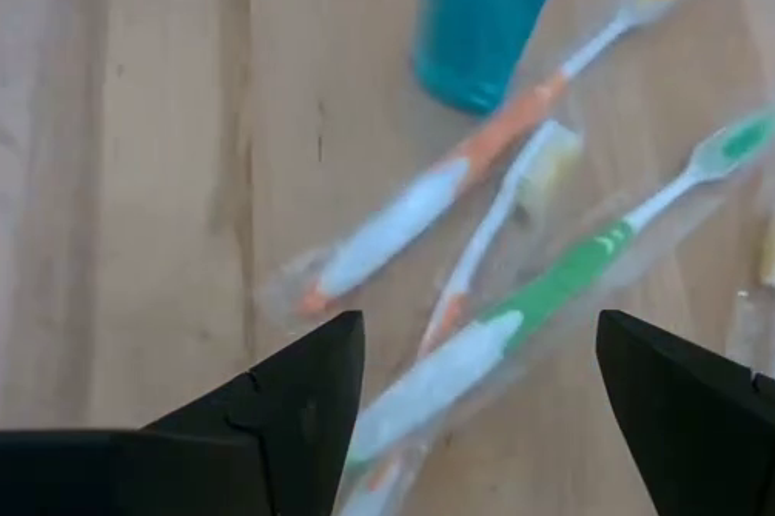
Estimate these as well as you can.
**Question:** How far ahead along the tool axis is the toothbrush seen at (452, 370) from the TCP? (Unit: cm)
**Answer:** 1.8cm

**Question:** how far sideways is the toothbrush seen at (452, 370) from the tool tip
(Unit: cm)
**Answer:** 0.5cm left

**Question:** Which direction, up or down in its own view, must the hand go to point right at the toothbrush seen at (452, 370)?
**Answer:** Down

